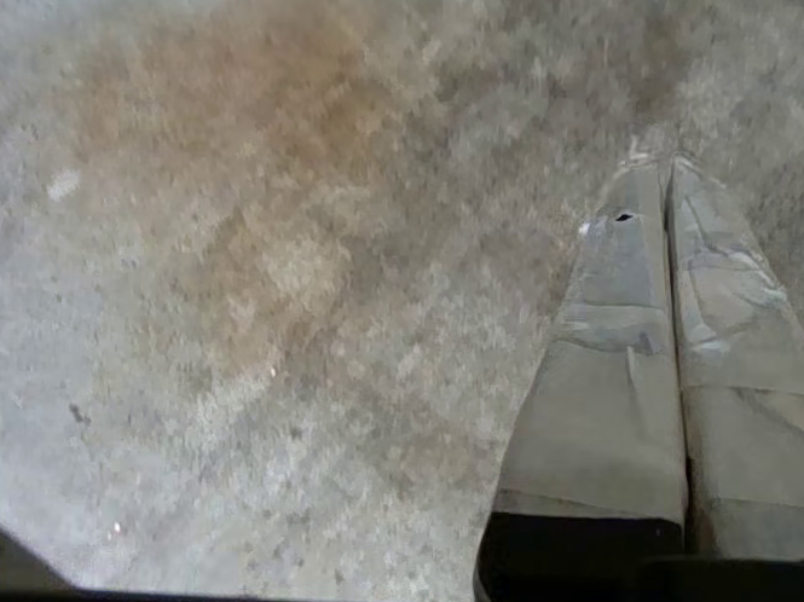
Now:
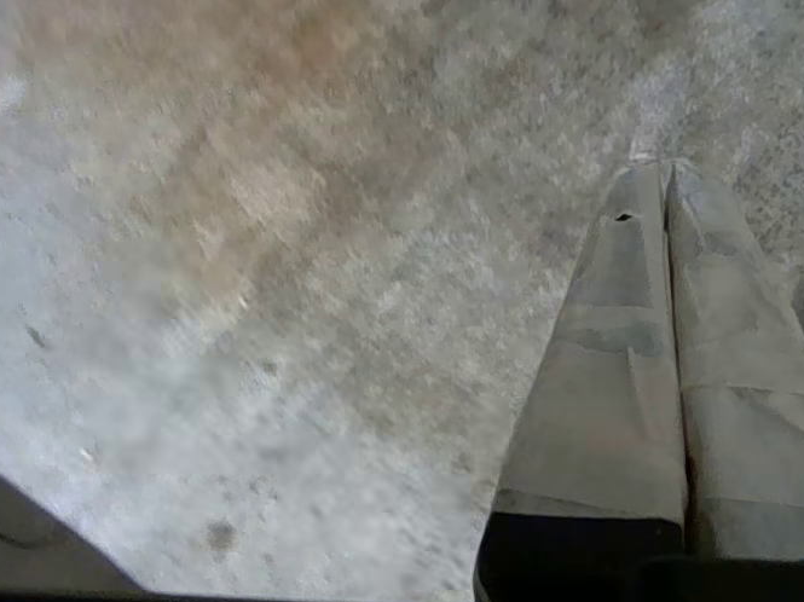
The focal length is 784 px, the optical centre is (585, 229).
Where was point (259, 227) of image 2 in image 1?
[288, 299]
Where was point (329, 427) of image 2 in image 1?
[352, 490]
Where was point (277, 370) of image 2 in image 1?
[303, 436]
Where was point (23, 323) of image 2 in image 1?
[65, 399]
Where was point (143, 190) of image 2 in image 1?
[182, 268]
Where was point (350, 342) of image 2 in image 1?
[371, 405]
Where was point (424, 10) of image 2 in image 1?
[439, 97]
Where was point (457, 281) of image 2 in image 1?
[472, 341]
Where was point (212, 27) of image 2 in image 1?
[249, 119]
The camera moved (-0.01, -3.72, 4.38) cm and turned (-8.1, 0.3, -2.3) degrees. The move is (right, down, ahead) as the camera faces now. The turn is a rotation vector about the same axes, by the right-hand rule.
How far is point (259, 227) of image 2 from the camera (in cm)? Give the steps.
Same point in image 1: (288, 299)
Lens distortion: small
Corrected for the turn = (288, 299) rotated by (8.1, -0.3, 2.3) degrees = (283, 176)
Disparity in y = 176 - 227 = -51 px
Pixels from centre = 176 - 229 = -53 px
Depth = (focal length × move down - pixels from centre × move ahead) / disparity = (784 × (-3.72) - (-53) × 4.38) / (-51) = (-2916.48 - (-232.14)) / (-51) = -2684.34 / (-51) = 52.6 cm
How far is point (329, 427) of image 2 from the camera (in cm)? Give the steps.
Same point in image 1: (352, 490)
Lens distortion: small
Corrected for the turn = (352, 490) rotated by (8.1, -0.3, 2.3) degrees = (348, 363)
Disparity in y = 363 - 427 = -64 px
Pixels from centre = 363 - 229 = 134 px
Depth = (focal length × move down - pixels from centre × move ahead) / disparity = (784 × (-3.72) - 134 × 4.38) / (-64) = (-2916.48 - 586.92) / (-64) = -3503.4 / (-64) = 54.7 cm
